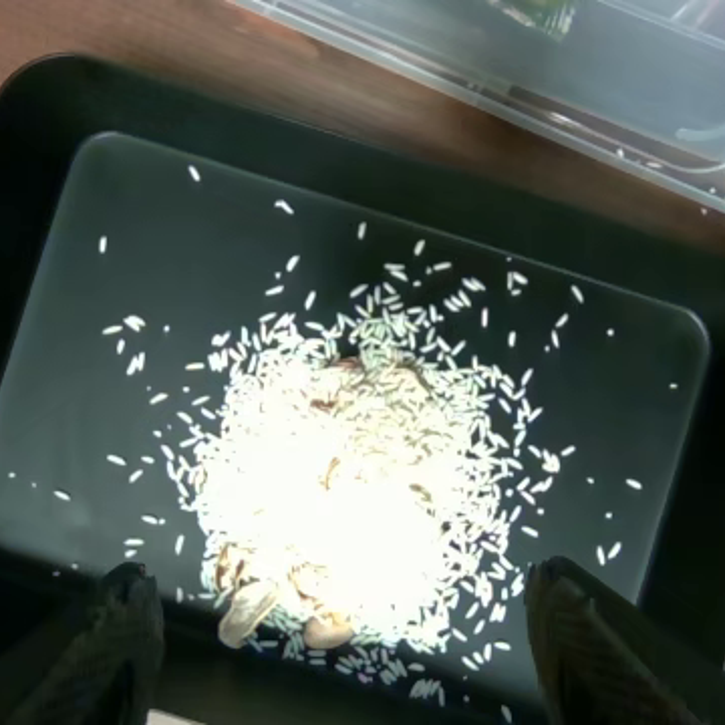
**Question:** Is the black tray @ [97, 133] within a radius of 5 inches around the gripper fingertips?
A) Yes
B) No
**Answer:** B

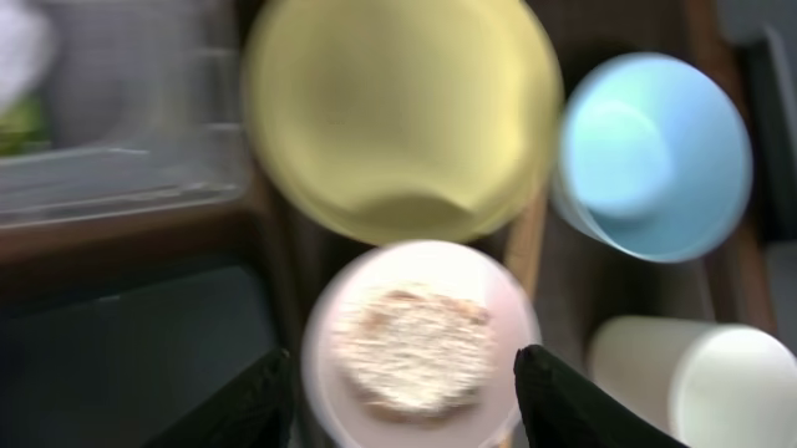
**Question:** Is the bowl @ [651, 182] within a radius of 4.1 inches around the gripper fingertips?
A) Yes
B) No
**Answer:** B

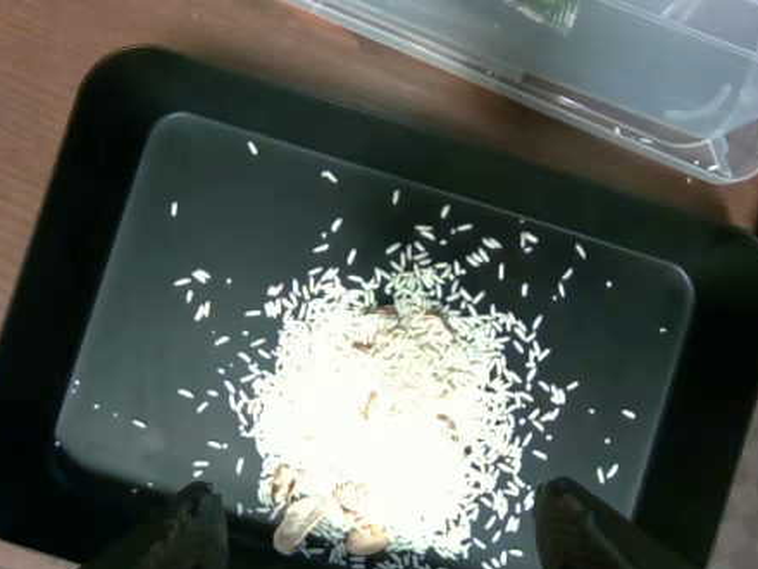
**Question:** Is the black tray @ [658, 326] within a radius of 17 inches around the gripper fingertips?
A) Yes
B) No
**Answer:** A

